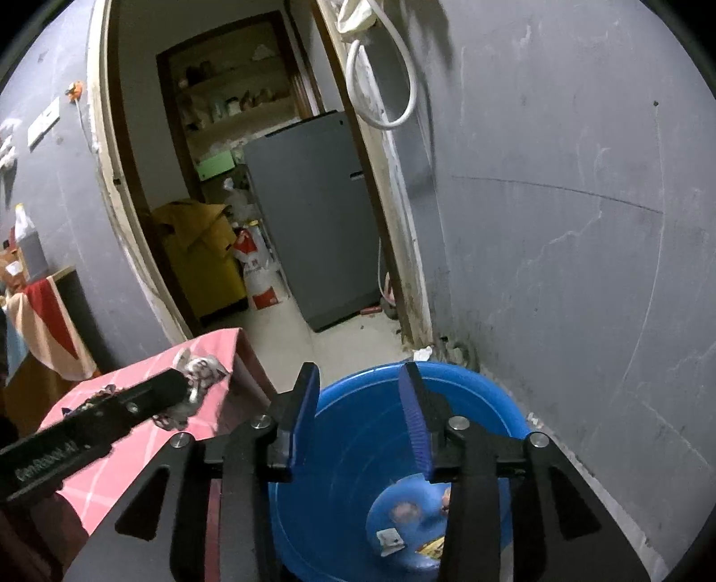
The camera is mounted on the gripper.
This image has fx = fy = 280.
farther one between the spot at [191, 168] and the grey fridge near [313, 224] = spot at [191, 168]
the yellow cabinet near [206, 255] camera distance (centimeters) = 143.6
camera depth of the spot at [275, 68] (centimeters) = 135.7
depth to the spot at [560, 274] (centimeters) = 39.7
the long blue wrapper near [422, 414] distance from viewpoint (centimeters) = Not found.
